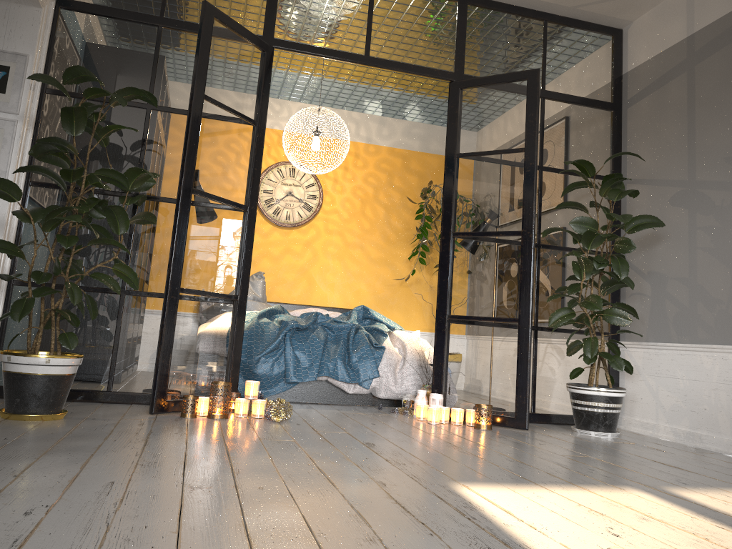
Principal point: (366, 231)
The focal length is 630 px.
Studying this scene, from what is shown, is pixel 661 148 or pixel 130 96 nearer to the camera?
pixel 130 96

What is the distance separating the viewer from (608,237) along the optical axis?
3983mm

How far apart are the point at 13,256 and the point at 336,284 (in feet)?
12.9

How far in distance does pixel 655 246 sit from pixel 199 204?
9.85ft

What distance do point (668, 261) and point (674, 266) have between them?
2.8 inches

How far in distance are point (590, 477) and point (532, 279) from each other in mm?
1561

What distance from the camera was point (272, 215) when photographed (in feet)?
21.8

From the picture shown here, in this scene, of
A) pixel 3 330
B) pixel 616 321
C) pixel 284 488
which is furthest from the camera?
pixel 616 321

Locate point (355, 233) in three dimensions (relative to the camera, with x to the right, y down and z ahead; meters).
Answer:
(-0.11, 0.02, 6.91)

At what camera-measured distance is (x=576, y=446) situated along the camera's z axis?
11.0ft

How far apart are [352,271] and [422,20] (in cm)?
309

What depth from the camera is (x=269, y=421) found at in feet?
11.1

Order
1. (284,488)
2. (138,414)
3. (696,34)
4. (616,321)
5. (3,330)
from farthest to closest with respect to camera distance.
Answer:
(696,34) → (616,321) → (3,330) → (138,414) → (284,488)

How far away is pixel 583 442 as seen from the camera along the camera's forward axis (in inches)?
139

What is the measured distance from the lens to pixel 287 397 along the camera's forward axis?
4.37 m

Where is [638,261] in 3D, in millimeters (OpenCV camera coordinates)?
(1911, 215, 4433)

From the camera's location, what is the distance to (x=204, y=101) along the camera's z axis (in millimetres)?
3612

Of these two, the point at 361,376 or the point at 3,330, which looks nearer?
the point at 3,330

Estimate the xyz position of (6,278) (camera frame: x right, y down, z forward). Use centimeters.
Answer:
(-176, 23, 309)

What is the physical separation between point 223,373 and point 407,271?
3559 millimetres

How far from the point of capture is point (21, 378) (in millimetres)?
2832

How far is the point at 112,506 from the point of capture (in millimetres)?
1646

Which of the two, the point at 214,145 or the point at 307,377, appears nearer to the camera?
the point at 214,145
